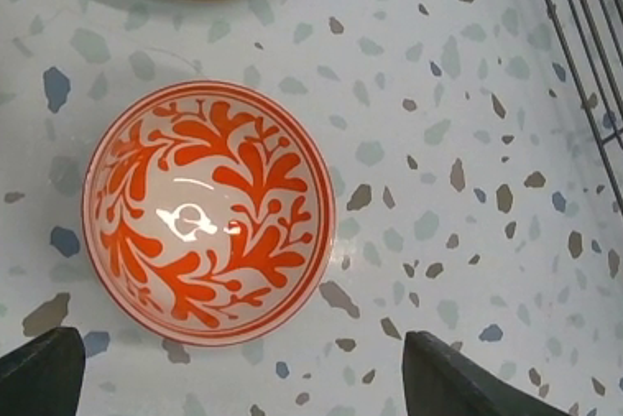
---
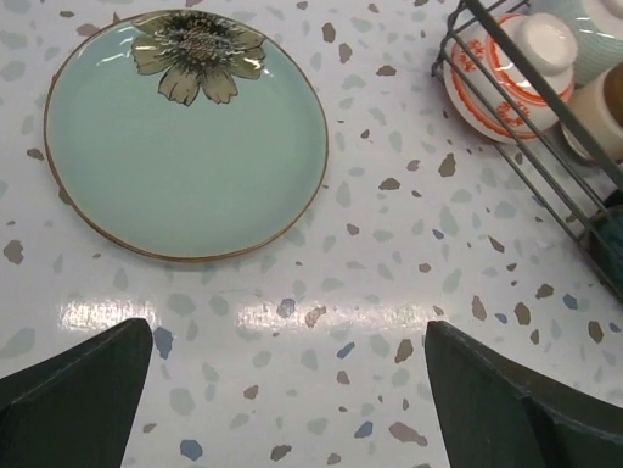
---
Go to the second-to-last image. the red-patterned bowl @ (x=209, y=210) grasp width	11.3 centimetres
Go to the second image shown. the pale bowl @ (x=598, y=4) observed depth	39.6 centimetres
